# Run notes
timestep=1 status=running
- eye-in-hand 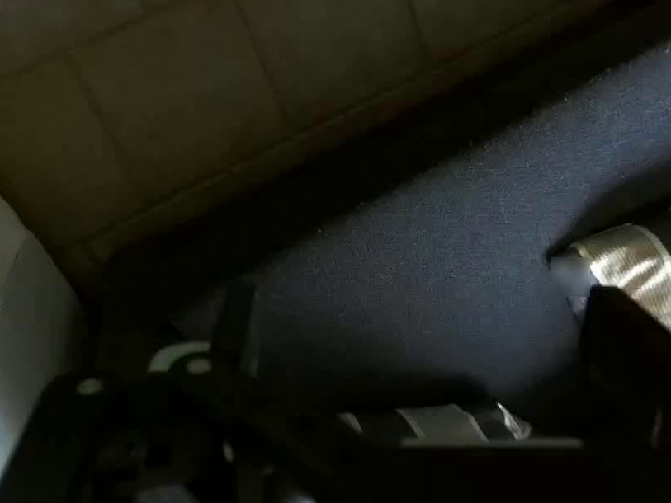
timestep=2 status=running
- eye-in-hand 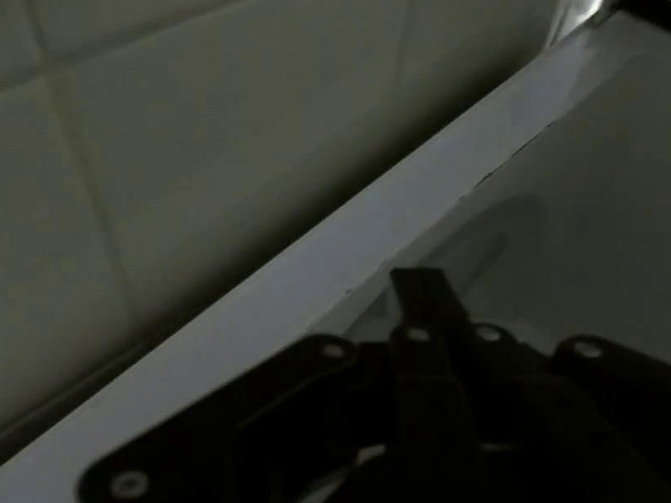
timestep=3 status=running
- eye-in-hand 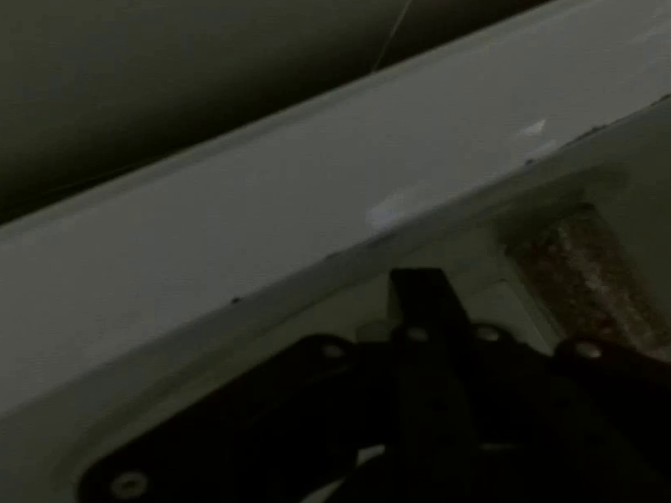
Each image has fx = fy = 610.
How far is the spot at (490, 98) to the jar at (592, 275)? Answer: 11.4cm
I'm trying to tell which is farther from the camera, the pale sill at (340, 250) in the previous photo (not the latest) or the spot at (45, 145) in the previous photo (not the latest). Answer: It's the pale sill at (340, 250) in the previous photo (not the latest).
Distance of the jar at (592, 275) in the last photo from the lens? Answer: It's about 23.8cm away.
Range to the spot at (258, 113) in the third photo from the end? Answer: About 99.7cm.
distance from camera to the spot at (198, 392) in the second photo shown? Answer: Looks like 25.2cm.
